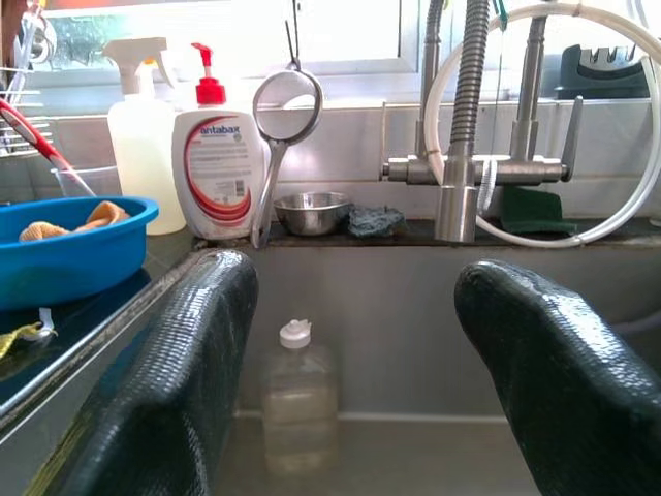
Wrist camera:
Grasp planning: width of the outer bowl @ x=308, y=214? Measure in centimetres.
7.3 cm.
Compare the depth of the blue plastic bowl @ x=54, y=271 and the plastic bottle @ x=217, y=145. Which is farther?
The plastic bottle.
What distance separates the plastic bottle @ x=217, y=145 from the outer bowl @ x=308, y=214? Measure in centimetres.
11.2 cm.
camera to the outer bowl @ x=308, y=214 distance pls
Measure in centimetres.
41.9 cm.
